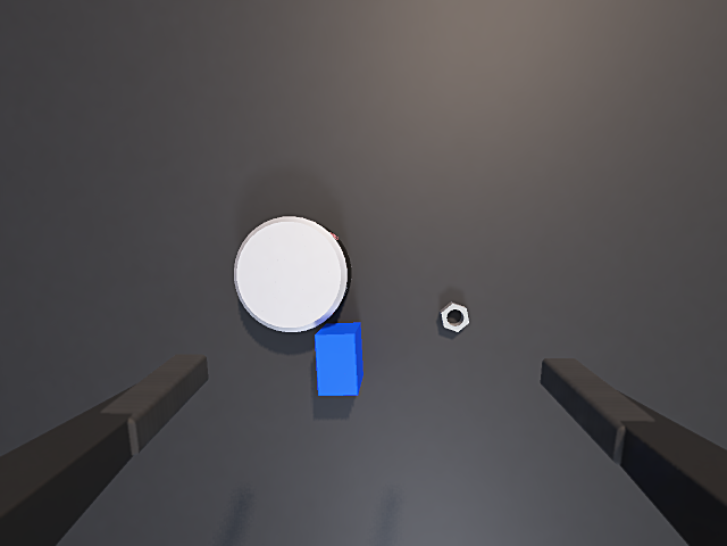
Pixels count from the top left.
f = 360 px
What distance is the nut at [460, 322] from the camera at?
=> 11 inches, roughly.
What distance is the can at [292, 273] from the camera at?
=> 10 inches, roughly.
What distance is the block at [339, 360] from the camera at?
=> 10 inches, roughly.
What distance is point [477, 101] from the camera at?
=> 11 inches, roughly.
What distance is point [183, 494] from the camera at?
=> 12 inches, roughly.
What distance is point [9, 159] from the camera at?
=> 12 inches, roughly.
